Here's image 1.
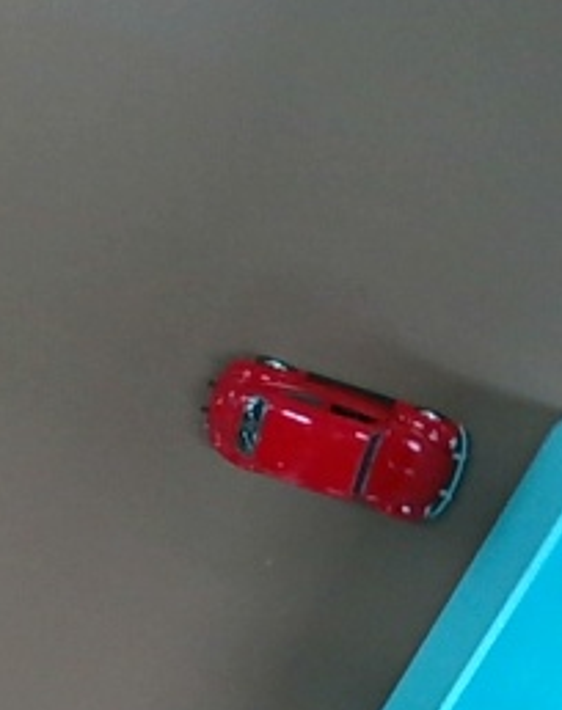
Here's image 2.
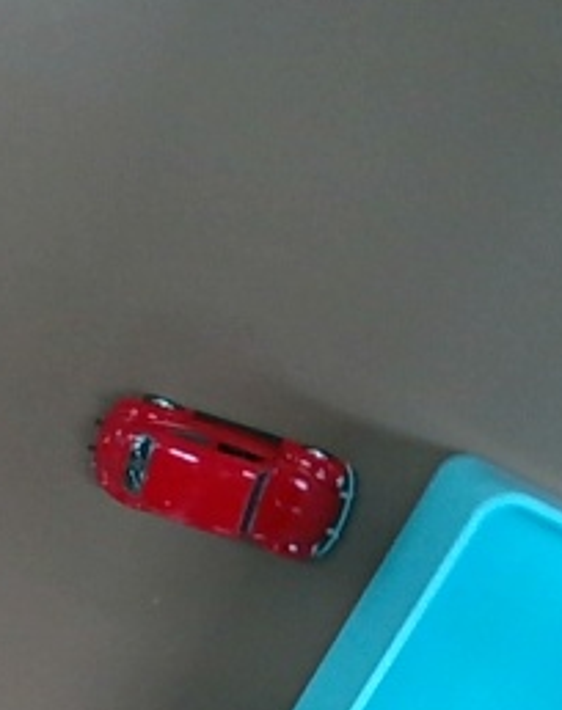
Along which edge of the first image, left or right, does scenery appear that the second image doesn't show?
left
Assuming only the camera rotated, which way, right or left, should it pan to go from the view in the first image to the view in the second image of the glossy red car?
right
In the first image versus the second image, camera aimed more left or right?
left
